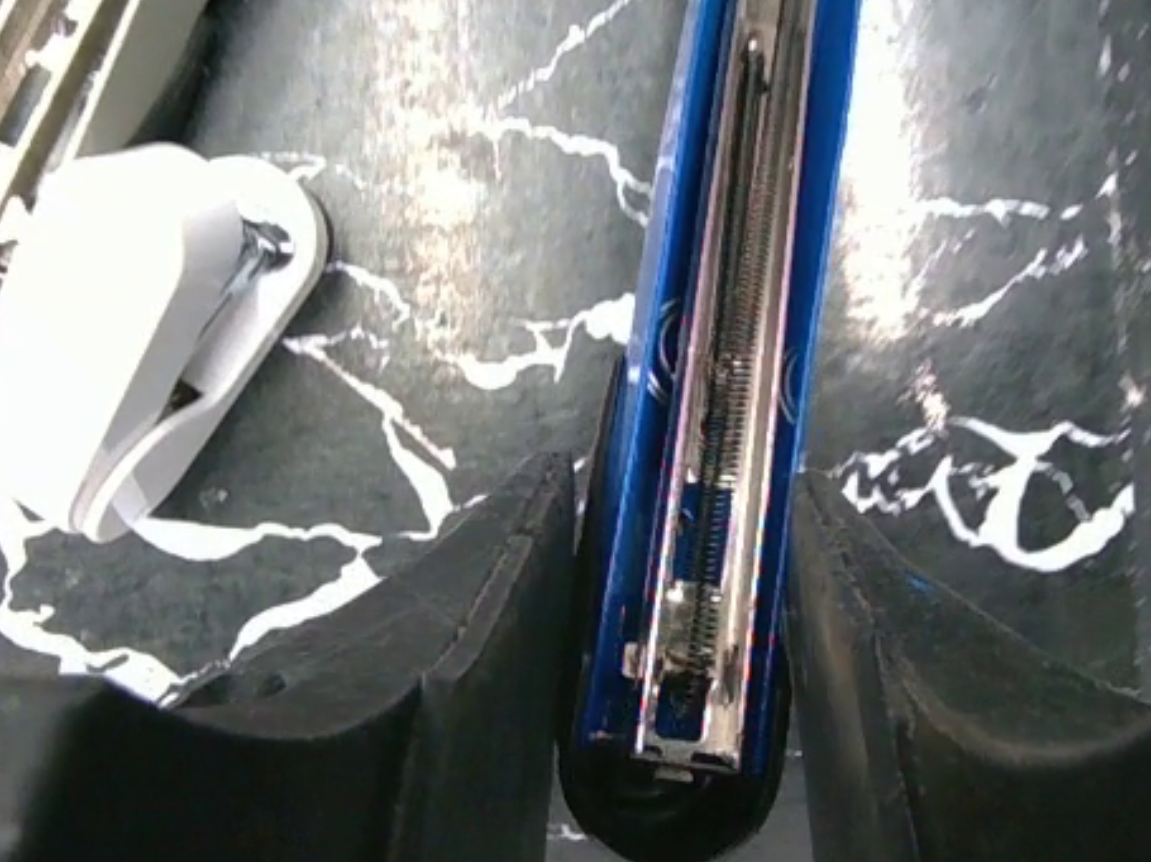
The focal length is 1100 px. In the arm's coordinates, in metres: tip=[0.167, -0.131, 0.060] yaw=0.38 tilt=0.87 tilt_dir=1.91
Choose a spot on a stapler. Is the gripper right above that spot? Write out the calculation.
Stapler: at (681, 688)
Where the gripper would land: (678, 486)
Error right in the image ~ 0.000 m
Error up in the image ~ -0.022 m
Image right, in the arm's axes = (cos(yaw), sin(yaw)) = (cos(0.38), sin(0.38)) = (0.929, 0.371)
Image up, in the arm's axes = (-sin(yaw), cos(yaw)) = (-0.371, 0.929)
Move = error right * image right + error up * image up = 0.000 * (0.929, 0.371) + (-0.022) * (-0.371, 0.929) = (0.008, -0.020) m
New position = tip + move = (0.167, -0.131) + (0.008, -0.020) = (0.175, -0.151) m
Length of the move = sqrt(0.008**2 + (-0.020)**2) = 0.022 m
Lined up (within 0.02 m)? 0.022 >= 0.02, so no
